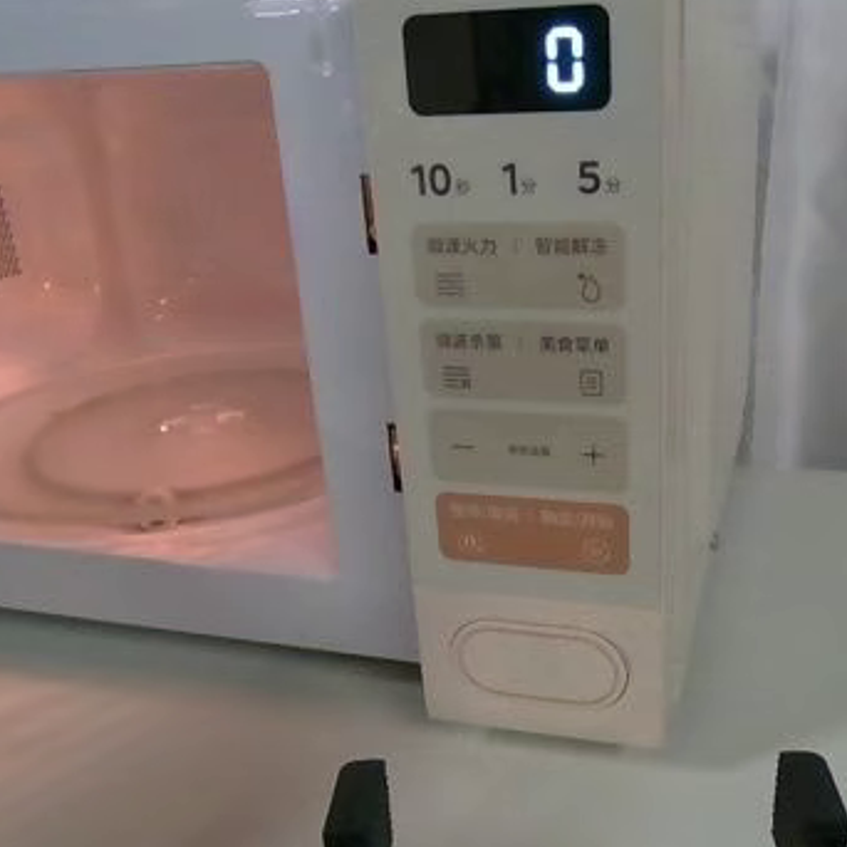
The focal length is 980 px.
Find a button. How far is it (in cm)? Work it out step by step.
Location: (538, 669)
Endpoints: (455, 651), (627, 674)
Apparent size = sqrt((627 - 455)**2 + (674 - 651)**2) = 174 px
True size ~ 5.6 cm
Distance from the camera = focal length * true size / apparent size = 980 * 5.6 / 174 = 31.5 cm
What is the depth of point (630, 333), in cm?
25.9
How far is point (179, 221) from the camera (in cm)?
62.6
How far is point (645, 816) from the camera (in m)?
0.30
